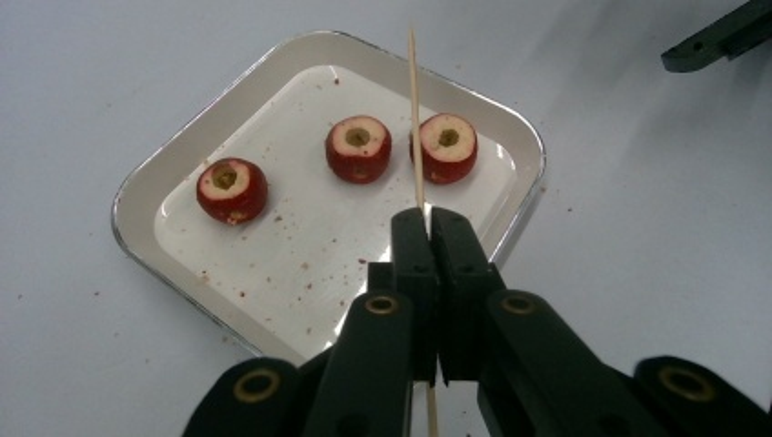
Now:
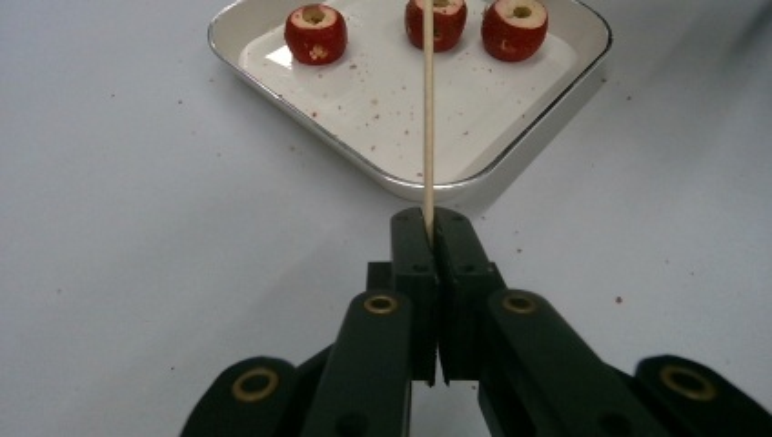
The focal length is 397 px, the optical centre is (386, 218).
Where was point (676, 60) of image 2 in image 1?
[615, 150]
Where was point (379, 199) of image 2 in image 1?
hidden
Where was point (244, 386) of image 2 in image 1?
on the gripper
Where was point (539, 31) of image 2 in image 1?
[469, 159]
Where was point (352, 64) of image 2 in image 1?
[277, 216]
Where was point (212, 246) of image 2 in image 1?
out of view
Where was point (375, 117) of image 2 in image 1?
[308, 287]
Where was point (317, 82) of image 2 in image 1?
[242, 247]
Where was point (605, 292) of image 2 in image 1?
out of view
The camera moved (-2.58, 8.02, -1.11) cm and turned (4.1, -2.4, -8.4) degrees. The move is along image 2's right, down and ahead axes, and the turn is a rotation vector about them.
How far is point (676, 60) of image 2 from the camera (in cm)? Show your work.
Same point in image 1: (615, 150)
Lens distortion: small
With the camera's turn undone = (615, 150) rotated by (-4.1, 2.4, 8.4) degrees = (642, 213)
Disparity in y = 213 − 60 = 153 px
Pixels from centre = 213 − 218 = -5 px
Depth = (focal length × move down − pixels from centre × move ahead) / disparity = (397 × 8.02 − (-5) × (-1.11)) / 153 = (3183.94 − 5.55) / 153 = 3178.39 / 153 = 20.8 cm
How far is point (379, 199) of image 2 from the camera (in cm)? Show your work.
Same point in image 1: hidden, so can't triangulate
Depth by eye ≈ 15.5 cm
